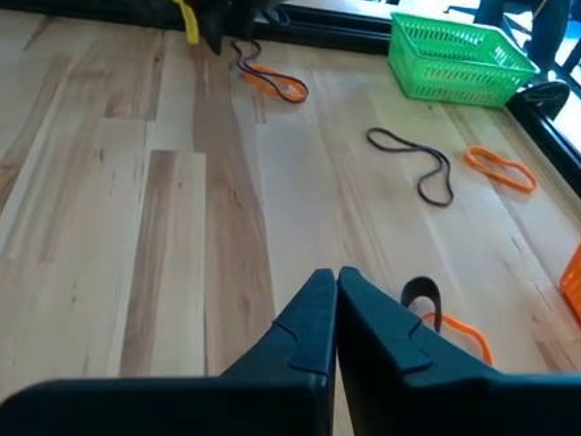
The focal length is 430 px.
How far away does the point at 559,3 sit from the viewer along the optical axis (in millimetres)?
2303

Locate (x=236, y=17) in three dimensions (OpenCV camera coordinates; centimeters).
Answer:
(-5.4, -20.1, 42.6)

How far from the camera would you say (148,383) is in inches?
1.37

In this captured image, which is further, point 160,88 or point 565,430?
point 160,88

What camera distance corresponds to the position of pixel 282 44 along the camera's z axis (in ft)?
1.716

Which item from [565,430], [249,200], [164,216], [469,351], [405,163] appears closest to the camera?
[565,430]

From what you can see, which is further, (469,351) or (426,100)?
(426,100)

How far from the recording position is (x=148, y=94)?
40.1 centimetres

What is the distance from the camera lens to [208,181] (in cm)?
33.8

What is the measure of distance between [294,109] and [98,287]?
25.7 cm

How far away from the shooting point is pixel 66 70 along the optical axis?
40.6cm

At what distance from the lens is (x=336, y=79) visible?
1.599ft

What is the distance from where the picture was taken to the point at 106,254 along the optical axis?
27.5 cm

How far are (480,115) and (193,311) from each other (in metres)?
0.404

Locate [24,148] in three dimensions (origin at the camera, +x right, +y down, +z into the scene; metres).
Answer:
(-0.202, -0.053, 0.326)

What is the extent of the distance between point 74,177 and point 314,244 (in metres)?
0.183

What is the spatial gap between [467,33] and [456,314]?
0.408 metres

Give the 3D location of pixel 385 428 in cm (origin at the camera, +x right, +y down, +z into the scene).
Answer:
(1.5, 3.2, 6.5)

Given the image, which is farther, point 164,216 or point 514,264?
point 514,264

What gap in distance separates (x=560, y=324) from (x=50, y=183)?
0.379 meters

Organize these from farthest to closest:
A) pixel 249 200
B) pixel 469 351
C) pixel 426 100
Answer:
pixel 426 100
pixel 249 200
pixel 469 351

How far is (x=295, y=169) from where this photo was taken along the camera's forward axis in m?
0.367

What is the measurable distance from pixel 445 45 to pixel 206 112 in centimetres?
34.1
